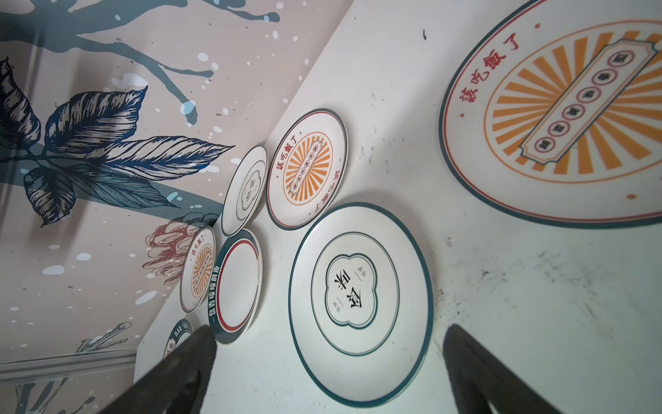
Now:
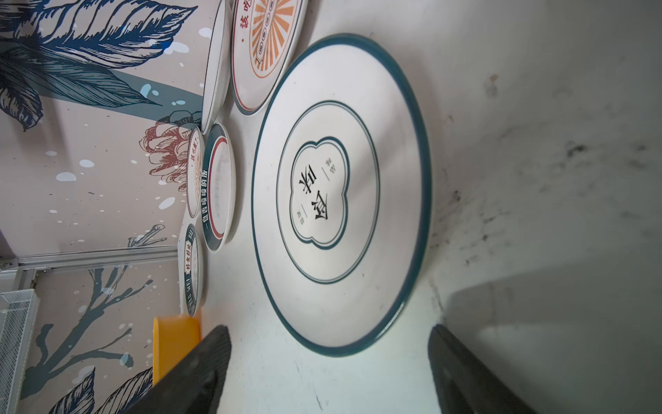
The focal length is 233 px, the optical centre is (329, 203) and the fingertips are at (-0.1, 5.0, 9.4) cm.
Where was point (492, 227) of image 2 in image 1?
[460, 307]
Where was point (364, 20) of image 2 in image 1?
[379, 193]
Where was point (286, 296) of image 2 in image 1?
[325, 371]
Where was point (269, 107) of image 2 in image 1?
[311, 229]
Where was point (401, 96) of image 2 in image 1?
[410, 242]
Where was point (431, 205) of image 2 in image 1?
[433, 297]
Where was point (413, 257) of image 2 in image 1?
[427, 327]
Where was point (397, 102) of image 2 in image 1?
[407, 244]
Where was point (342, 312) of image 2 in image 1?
[378, 373]
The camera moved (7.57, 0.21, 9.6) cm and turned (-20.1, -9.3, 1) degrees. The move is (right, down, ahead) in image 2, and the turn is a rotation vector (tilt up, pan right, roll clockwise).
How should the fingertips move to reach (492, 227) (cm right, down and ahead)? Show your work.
Same point in image 1: (460, 307)
Lens distortion: small
Corrected for the turn = (460, 307) rotated by (20.1, 9.3, -1) degrees = (501, 222)
Disparity in x = 501 - 492 = 9 px, too small to triangulate
Depth ≈ 8.6 cm
Right of the camera = (x - centre x) · depth / focal length = (492 - 329) · 8.6 / 233 = 6.0 cm
Down from the camera = (y - centre y) · depth / focal length = (227 - 203) · 8.6 / 233 = 0.9 cm
From the fingertips = (right, down, depth) - fingertips = (6.0, 0.9, 8.6) - (-0.1, 5.0, 9.4) = (6.1, -4.1, -0.8) cm
Between the fingers? no
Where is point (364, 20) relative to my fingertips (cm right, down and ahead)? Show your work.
Same point in image 1: (379, 193)
Lens distortion: small, but non-square pixels can throw off triangulation
Depth ≈ 13.8 cm
Right of the camera ≈ 2.1 cm
Down from the camera ≈ -10.2 cm
From the fingertips = (right, down, depth) - fingertips = (2.1, -10.2, 13.8) - (-0.1, 5.0, 9.4) = (2.2, -15.2, 4.4) cm
Between the fingers? no
